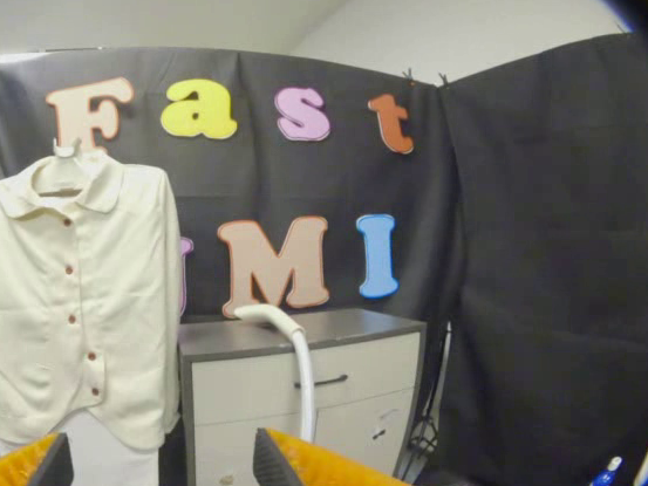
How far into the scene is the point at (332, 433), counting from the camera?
about 72.0 centimetres
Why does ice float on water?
Ice floats because it is less dense than liquid water.
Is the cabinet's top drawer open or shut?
Shut.
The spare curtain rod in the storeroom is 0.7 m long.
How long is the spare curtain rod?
The spare curtain rod is 0.7 m long.
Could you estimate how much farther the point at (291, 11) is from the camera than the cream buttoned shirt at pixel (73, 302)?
about 159.5 centimetres
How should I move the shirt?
Lift it by its hanger so that the fabric doesn't get pulled or creased.
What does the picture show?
A cream shirt hangs beside a low cabinet with a curved white object in front, against a black curtain decorated with colourful letters, with orange and black gripper fingers at the bottom edge.
